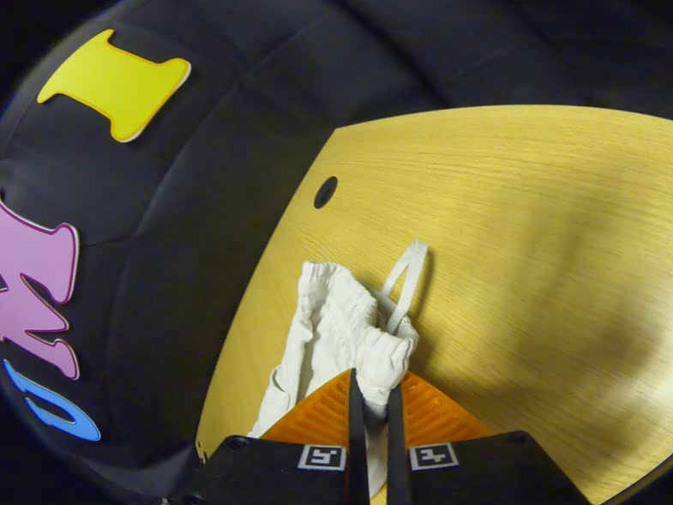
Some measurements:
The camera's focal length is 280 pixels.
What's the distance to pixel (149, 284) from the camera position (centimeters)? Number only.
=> 43.4
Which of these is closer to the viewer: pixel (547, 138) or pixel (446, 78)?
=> pixel (547, 138)
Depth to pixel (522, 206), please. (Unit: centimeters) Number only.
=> 13.7
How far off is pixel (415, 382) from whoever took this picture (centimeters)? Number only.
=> 11.0
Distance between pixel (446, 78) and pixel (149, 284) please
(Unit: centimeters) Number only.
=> 71.9
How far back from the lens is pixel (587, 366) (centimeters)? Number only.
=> 7.3
